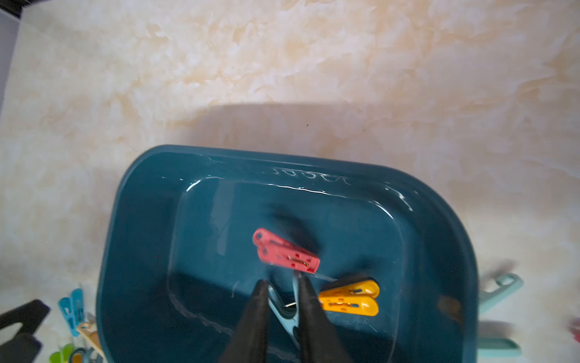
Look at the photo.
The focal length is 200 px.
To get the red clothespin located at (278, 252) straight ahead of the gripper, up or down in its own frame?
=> down
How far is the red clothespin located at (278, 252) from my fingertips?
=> 7.5 cm
